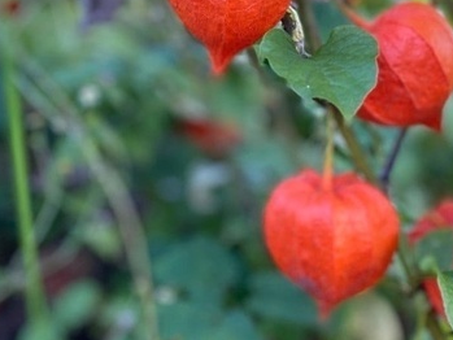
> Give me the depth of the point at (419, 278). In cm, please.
50.1 cm.
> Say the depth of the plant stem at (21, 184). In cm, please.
62.5 cm.
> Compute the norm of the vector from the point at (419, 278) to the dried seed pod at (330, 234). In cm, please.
5.1 cm.
